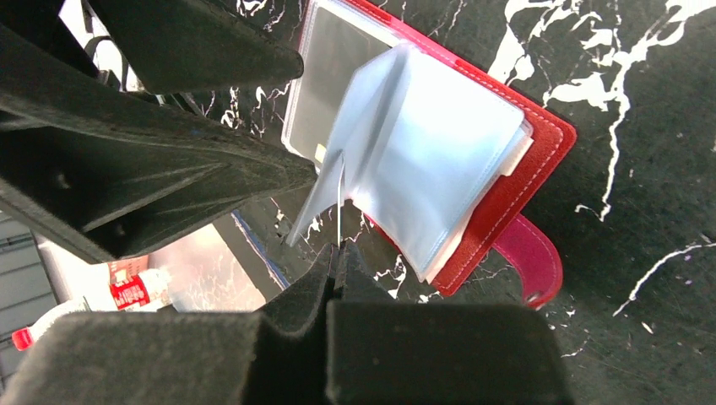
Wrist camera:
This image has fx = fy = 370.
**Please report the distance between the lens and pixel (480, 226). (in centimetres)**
17 cm

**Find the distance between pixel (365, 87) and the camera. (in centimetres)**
17 cm

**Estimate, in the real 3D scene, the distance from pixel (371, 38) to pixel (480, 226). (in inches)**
4 in

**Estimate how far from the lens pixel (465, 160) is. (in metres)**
0.16 m

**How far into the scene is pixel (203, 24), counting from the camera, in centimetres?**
15 cm

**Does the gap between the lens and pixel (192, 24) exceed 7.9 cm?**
Yes

